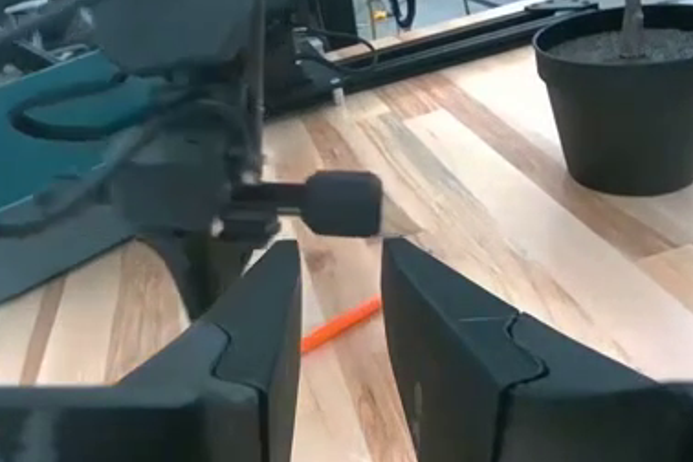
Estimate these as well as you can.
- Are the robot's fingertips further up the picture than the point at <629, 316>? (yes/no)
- Yes
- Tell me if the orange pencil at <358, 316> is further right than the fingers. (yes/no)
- Yes
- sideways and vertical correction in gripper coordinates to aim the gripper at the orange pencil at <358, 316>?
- Right by 32 millimetres; down by 154 millimetres
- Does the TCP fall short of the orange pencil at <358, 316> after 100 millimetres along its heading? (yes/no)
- Yes
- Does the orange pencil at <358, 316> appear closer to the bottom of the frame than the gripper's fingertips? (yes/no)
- Yes
